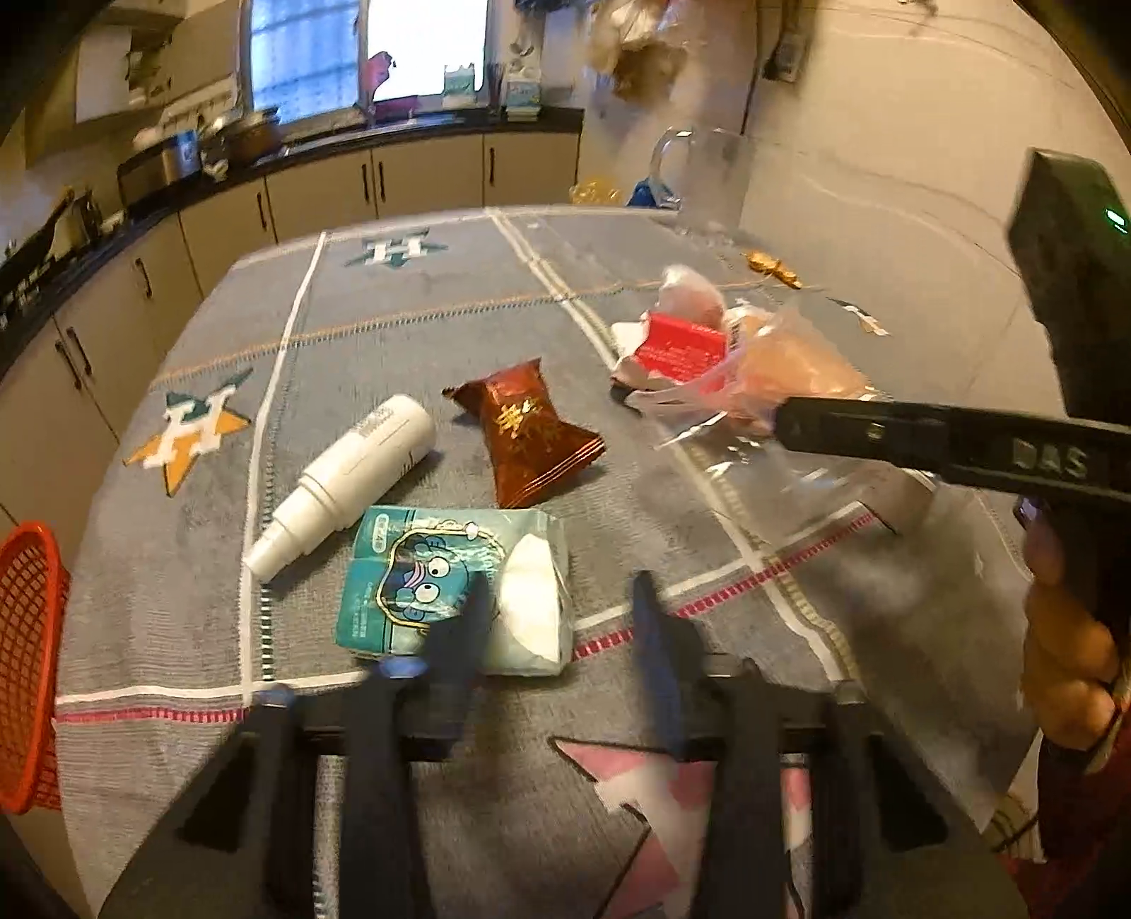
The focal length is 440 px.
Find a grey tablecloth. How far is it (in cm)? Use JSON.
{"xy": [424, 317], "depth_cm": 28.0}
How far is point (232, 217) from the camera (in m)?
0.94
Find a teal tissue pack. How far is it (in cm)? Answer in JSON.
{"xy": [453, 580], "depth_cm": 13.4}
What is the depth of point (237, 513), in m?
0.16
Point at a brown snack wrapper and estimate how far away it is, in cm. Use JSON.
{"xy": [527, 438], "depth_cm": 17.3}
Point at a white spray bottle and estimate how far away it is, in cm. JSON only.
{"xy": [348, 480], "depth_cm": 15.2}
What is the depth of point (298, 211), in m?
1.04
